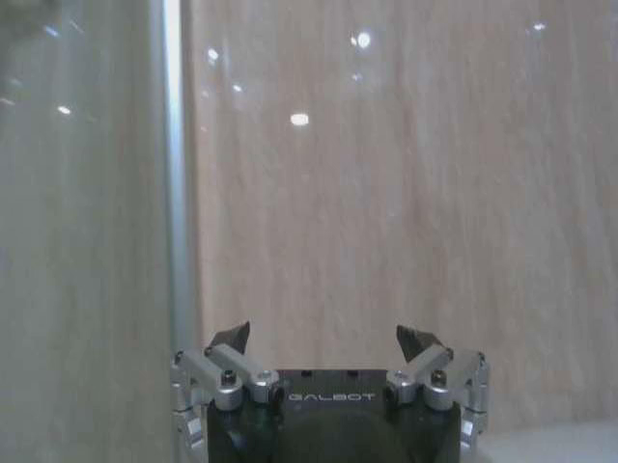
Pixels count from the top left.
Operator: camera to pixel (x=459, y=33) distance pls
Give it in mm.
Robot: Approx. 579 mm.
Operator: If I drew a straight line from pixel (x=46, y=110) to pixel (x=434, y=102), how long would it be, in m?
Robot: Approx. 0.66 m.
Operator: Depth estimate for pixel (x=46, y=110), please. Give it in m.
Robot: Approx. 0.51 m.
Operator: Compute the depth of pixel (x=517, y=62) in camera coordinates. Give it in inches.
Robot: Approx. 22 in.
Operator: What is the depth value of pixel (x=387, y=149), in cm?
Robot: Approx. 55 cm.
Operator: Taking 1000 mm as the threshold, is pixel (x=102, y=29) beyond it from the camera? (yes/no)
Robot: No.
